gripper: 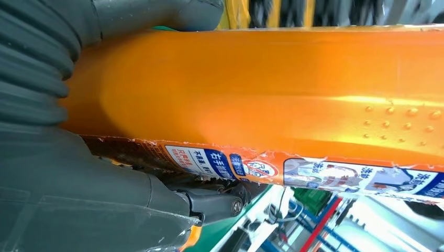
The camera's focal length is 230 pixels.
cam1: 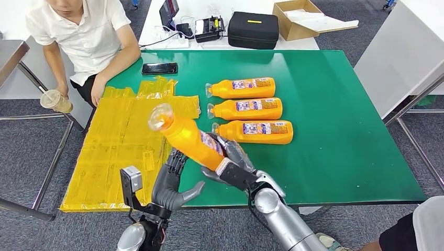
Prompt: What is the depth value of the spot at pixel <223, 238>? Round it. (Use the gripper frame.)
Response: 73 cm.

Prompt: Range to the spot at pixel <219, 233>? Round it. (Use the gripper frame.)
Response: 69 cm.

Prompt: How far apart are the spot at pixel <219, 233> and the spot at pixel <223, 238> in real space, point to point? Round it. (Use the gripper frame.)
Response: 4 cm.

